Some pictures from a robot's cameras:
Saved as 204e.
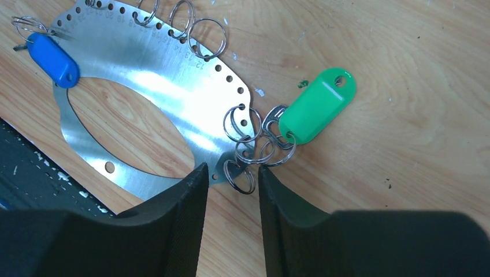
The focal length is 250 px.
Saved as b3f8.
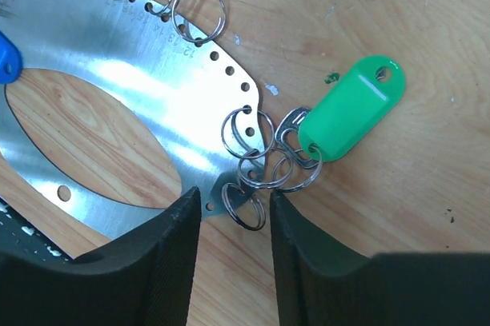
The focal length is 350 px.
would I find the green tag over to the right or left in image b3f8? right
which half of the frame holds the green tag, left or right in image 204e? right
